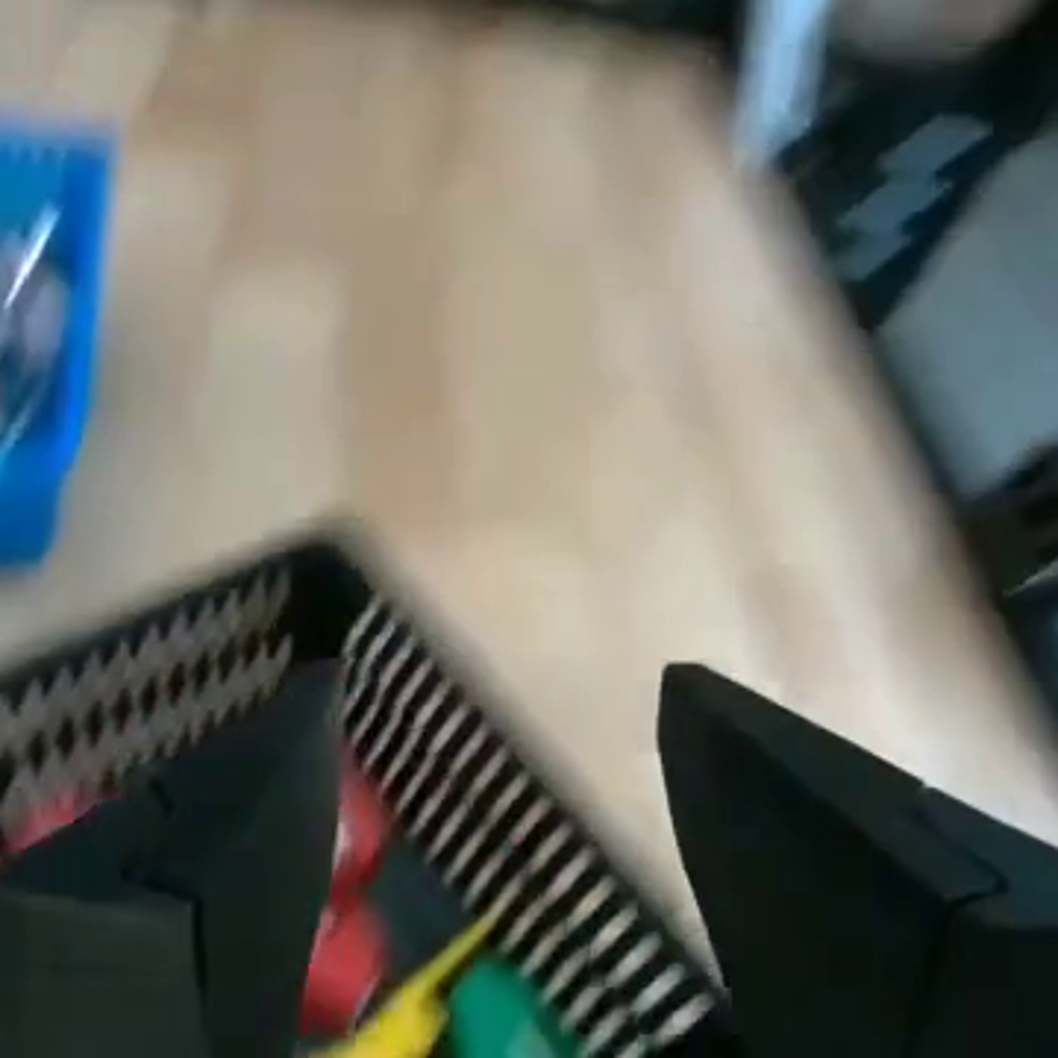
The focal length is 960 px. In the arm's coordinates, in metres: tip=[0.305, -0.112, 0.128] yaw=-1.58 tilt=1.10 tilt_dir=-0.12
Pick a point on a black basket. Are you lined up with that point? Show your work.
Black basket: pixel (113, 700)
Going straight down, the gripper lands at: (319, 1040)
Offset right in the picture ~ -0.057 m
Offset up in the picture ~ 0.057 m
Picture right, in the arm's axes = (cos(yaw), sin(yaw)) = (cos(-1.58), sin(-1.58)) = (-0.009, -1.000)
Picture up, in the arm's axes = (-sin(yaw), cos(yaw)) = (1.000, -0.009)
Move = offset right * picture right + offset up * picture up = -0.057 * (-0.009, -1.000) + 0.057 * (1.000, -0.009) = (0.058, 0.056) m
Target = tip + move = (0.305, -0.112) + (0.058, 0.056) = (0.363, -0.056) m
Distance to move = sqrt(0.058**2 + 0.056**2) = 0.081 m
Lined up (within 0.02 m)? 0.081 >= 0.02, so no
